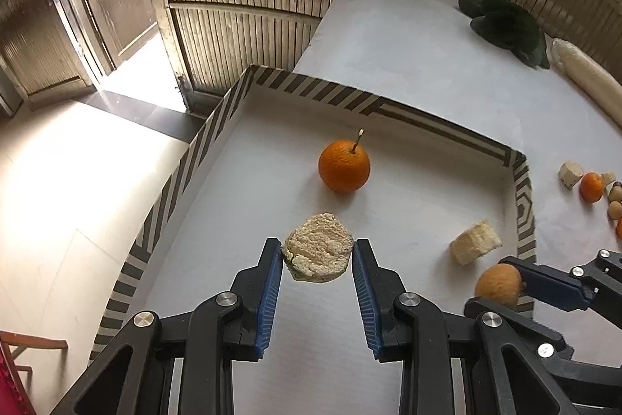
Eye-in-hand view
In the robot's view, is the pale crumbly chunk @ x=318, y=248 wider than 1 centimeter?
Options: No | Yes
Yes
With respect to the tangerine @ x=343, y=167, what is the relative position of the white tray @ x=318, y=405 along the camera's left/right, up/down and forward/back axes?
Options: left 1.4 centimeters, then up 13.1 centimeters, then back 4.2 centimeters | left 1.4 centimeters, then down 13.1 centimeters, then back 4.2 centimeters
left 1.4 centimeters, then down 13.1 centimeters, then back 4.2 centimeters
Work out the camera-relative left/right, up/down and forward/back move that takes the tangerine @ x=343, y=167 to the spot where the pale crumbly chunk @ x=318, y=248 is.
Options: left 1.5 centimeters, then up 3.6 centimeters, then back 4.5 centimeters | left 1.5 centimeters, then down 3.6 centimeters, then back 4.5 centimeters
left 1.5 centimeters, then down 3.6 centimeters, then back 4.5 centimeters
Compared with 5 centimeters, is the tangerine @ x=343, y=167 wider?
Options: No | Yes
No
